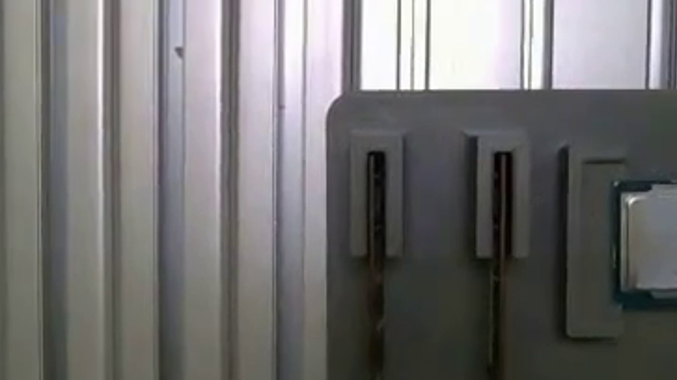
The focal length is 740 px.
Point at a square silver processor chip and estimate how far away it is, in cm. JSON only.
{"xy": [674, 226], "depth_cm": 21.5}
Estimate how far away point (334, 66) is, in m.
0.238
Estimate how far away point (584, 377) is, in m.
0.230
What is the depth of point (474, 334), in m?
0.231
